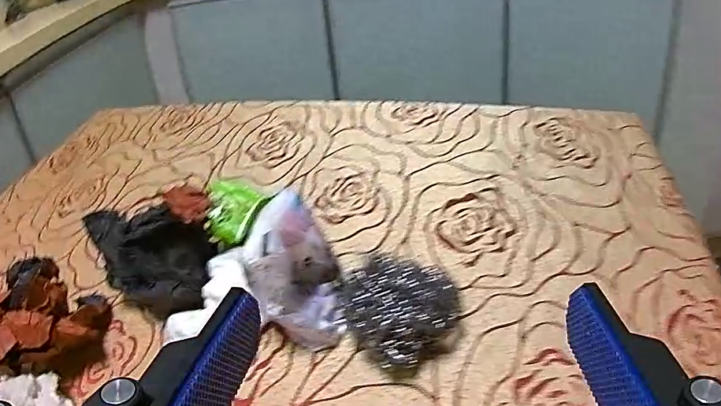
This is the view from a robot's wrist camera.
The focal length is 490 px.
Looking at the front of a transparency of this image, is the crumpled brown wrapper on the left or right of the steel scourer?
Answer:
left
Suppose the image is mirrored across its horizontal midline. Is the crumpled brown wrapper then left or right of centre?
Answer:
left
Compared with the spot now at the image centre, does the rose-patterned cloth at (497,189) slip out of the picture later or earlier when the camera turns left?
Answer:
earlier
